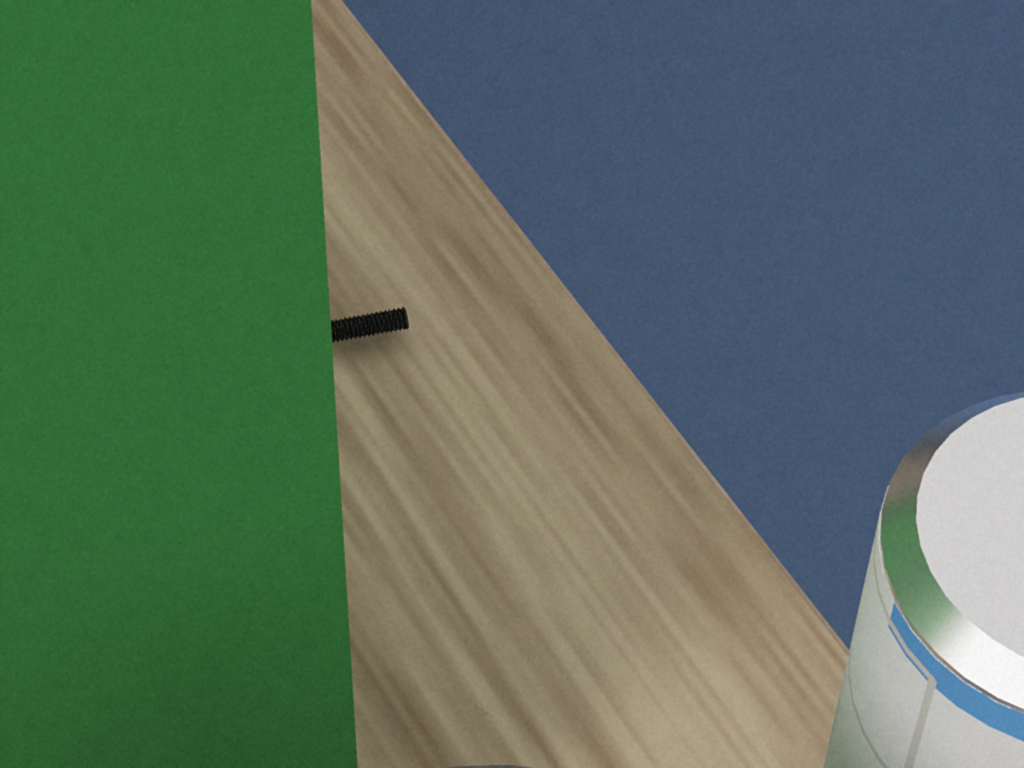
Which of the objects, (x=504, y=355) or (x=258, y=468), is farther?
(x=504, y=355)

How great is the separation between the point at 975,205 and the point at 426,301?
3.495 feet

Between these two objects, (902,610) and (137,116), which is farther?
(902,610)

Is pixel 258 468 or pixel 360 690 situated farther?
pixel 360 690

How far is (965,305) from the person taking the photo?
1.463 meters

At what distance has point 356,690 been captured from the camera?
0.441 m

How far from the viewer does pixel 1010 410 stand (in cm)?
31.3

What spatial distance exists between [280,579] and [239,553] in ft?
0.034

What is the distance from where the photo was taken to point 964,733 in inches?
11.74

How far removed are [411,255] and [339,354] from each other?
0.103 feet

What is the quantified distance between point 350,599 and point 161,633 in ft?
0.505

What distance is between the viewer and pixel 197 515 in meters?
0.288

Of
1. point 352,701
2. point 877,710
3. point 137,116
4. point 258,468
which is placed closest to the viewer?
point 137,116

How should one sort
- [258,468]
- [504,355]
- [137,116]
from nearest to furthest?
[137,116], [258,468], [504,355]

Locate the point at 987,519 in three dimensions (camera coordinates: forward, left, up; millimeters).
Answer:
(301, -60, -17)

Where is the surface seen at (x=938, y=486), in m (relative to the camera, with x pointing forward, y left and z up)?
(0.304, -0.054, -0.013)

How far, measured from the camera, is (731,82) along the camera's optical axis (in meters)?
1.588

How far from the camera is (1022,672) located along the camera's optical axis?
28.8 centimetres

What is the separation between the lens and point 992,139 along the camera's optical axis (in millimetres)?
1557

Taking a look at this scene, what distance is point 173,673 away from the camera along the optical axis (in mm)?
309

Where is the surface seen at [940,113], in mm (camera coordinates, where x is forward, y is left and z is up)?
(1572, -281, 177)

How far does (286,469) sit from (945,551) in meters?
0.082

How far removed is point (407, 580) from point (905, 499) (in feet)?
0.556
